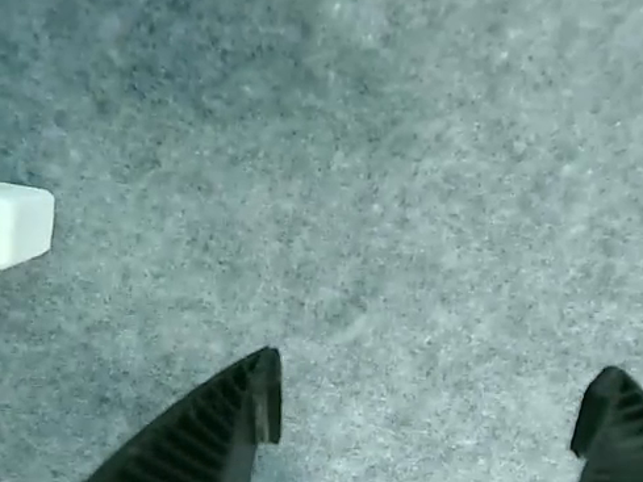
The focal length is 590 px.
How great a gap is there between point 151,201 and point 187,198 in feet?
0.037

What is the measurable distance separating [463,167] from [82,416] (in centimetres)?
15.4

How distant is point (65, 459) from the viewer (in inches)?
8.18

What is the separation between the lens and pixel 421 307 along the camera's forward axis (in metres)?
0.199

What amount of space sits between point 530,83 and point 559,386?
0.342 feet

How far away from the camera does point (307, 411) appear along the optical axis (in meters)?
0.206

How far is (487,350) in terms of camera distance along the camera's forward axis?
203 mm

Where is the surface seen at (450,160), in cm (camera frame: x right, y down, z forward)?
(4.1, -2.6, 18.9)

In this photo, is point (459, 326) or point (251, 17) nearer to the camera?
point (251, 17)

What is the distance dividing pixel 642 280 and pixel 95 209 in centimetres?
18.2

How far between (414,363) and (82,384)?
11.4 cm

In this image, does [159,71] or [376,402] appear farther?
[376,402]

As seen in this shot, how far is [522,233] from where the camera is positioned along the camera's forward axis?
195mm

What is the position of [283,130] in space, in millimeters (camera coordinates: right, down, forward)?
(-12, -35, 187)

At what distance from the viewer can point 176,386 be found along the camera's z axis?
204mm

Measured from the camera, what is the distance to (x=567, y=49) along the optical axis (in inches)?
7.26

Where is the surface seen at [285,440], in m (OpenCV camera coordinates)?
(-0.013, 0.071, 0.208)

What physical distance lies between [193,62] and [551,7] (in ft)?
0.361

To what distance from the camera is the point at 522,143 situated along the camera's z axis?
0.621 feet

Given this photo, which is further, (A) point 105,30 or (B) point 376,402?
(B) point 376,402

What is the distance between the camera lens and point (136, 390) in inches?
8.02
